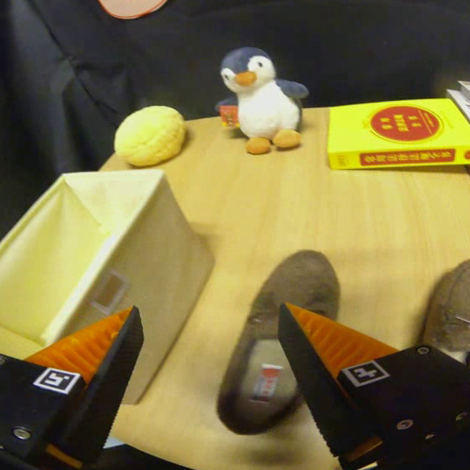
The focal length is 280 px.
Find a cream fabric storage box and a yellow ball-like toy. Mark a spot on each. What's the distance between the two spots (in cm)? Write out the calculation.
Cream fabric storage box: at (81, 264), depth ≈ 40.0 cm
Yellow ball-like toy: at (150, 136), depth ≈ 55.5 cm
Gap across the image ≈ 28.3 cm
Depth gap = 55.5 − 40.0 = 15.5 cm
Straight-line distance = √(gap across the image² + depth gap²) = √(28.3² + 15.5²) = 32.3 cm
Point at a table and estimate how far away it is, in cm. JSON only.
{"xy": [385, 238], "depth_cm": 30.3}
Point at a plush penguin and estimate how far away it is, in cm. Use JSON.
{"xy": [260, 99], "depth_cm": 47.8}
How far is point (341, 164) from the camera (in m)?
0.418
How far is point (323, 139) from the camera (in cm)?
50.3
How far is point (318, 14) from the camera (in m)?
0.473
